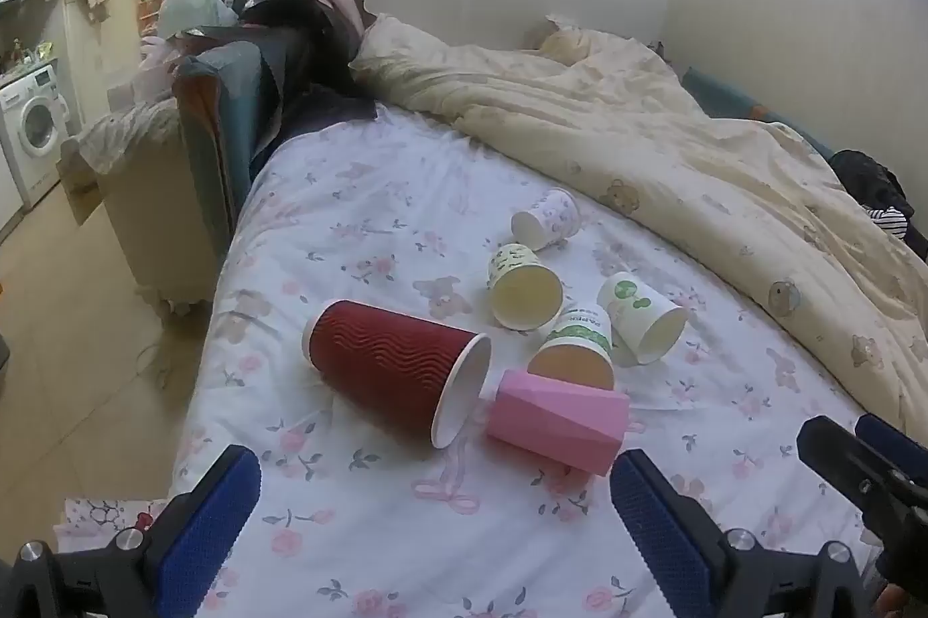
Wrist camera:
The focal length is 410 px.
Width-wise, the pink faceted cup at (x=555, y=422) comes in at 57 mm.
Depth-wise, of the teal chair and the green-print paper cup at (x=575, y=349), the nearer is the green-print paper cup.
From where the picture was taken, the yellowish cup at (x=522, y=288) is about 368 mm away.
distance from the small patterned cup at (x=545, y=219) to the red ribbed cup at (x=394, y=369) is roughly 296 mm
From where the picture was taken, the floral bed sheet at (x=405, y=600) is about 209 mm away.
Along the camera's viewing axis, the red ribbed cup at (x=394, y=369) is 270 mm out.
